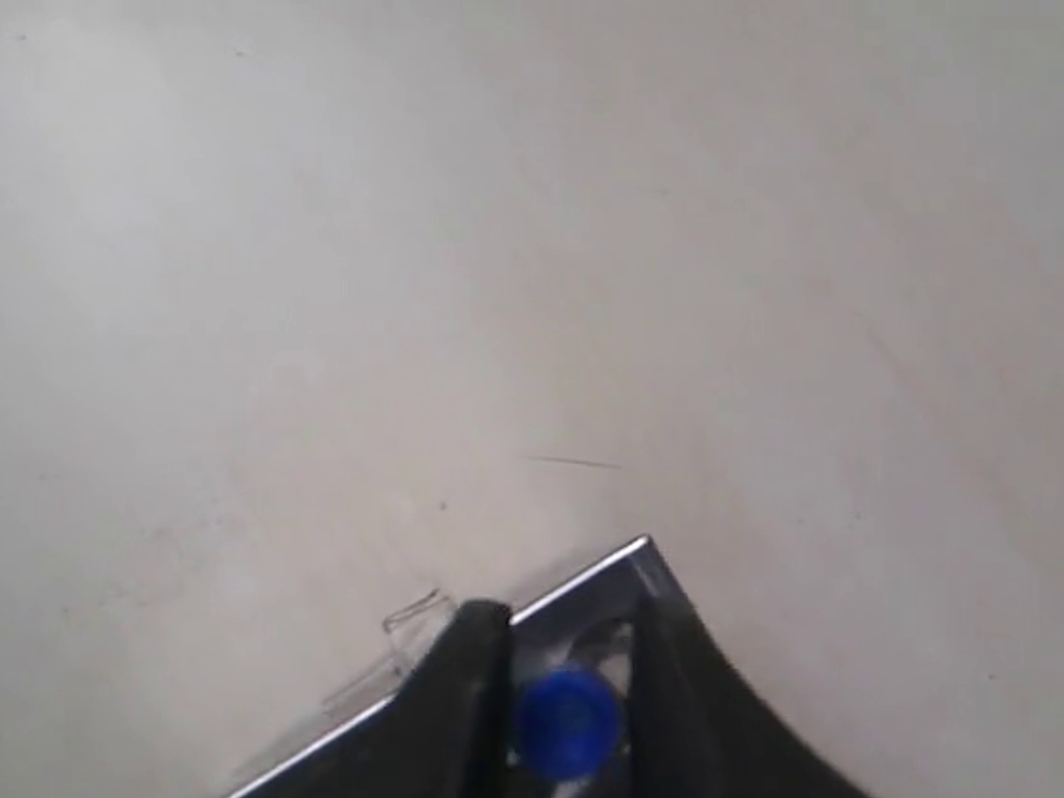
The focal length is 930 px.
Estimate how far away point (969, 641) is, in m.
0.25
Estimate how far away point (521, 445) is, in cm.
25.0
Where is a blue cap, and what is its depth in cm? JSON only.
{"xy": [567, 713], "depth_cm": 12.0}
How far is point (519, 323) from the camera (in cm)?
25.7
